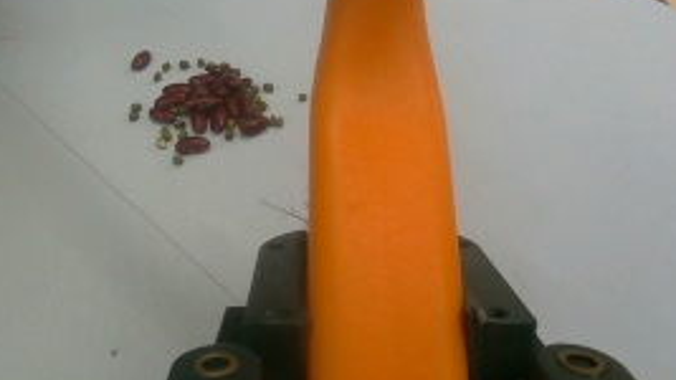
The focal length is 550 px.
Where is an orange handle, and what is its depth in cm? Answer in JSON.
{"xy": [388, 378], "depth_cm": 7.6}
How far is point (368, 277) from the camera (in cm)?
8.1
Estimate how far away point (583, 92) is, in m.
0.283
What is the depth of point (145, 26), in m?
0.306
